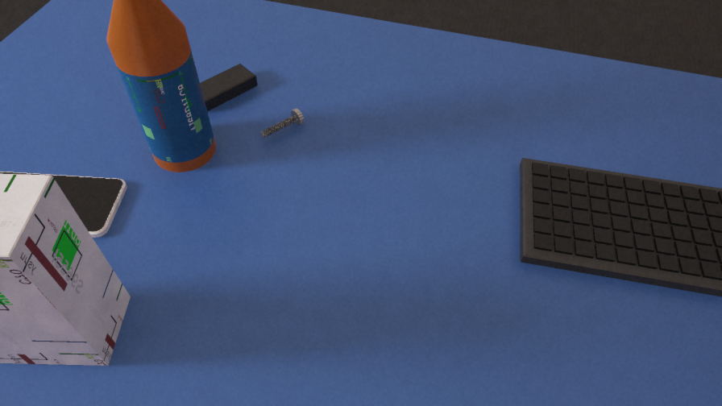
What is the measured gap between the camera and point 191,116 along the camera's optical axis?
1.672ft

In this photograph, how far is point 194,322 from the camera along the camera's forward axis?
0.447 metres

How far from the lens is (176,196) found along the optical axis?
53.3 centimetres

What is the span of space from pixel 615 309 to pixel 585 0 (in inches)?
72.71

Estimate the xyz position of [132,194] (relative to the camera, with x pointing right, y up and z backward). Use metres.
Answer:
(-0.234, 0.009, -0.533)

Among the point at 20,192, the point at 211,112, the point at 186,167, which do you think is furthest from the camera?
the point at 211,112

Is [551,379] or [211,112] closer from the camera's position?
[551,379]

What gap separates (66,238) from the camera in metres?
0.354

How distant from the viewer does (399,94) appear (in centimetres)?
64.5

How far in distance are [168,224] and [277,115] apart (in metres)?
0.185

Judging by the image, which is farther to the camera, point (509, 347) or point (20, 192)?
point (509, 347)

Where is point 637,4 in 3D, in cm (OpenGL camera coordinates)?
(104.7, 75.1, -196.8)

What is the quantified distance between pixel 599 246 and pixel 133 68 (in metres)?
0.451

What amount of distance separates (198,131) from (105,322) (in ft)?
0.680

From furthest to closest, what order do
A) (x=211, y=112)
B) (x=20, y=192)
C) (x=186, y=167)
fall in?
(x=211, y=112)
(x=186, y=167)
(x=20, y=192)

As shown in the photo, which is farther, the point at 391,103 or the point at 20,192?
the point at 391,103

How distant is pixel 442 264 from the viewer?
49.1 cm

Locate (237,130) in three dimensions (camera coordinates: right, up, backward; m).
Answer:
(-0.142, 0.083, -0.596)

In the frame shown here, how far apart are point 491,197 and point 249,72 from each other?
1.074 ft

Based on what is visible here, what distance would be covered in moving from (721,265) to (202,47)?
643 millimetres

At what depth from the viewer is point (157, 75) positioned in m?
0.458

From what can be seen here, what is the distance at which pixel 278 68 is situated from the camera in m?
0.670

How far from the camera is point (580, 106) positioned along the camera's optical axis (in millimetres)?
641
